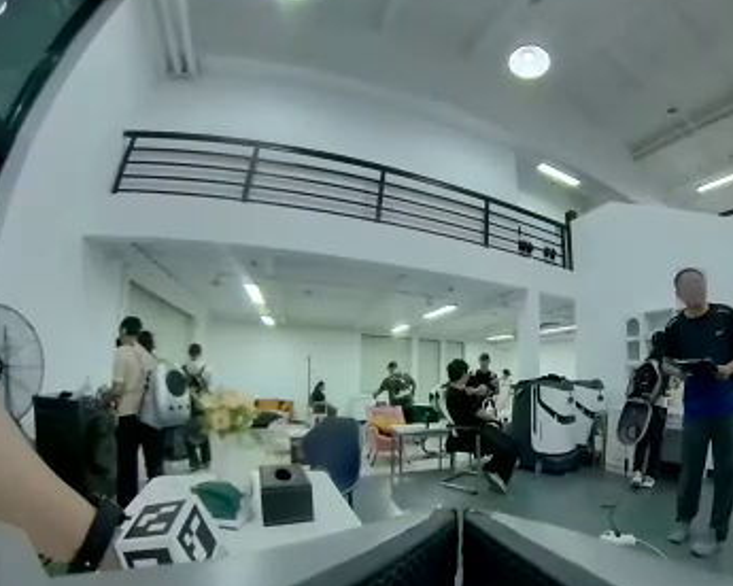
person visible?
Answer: yep
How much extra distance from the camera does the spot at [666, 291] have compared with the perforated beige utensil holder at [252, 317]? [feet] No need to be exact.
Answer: I can't find the perforated beige utensil holder in this picture.
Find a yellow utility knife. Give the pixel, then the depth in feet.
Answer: This photo doesn't show any yellow utility knife.
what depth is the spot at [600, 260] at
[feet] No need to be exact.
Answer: ~12 feet
